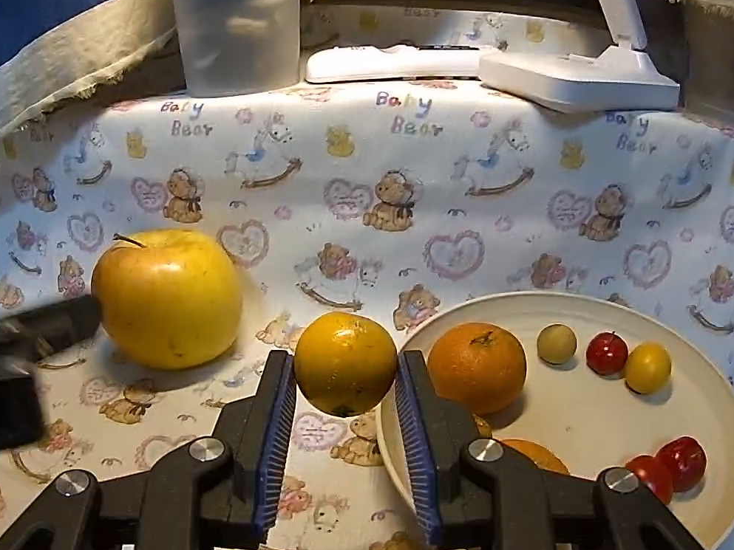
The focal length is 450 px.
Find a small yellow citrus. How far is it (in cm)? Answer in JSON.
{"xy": [347, 361], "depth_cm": 11.0}
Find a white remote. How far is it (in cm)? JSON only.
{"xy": [393, 63], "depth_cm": 27.5}
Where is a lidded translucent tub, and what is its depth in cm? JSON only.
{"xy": [237, 7], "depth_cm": 23.6}
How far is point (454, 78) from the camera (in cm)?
28.4
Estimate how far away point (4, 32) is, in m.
0.209
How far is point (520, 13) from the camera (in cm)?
30.4
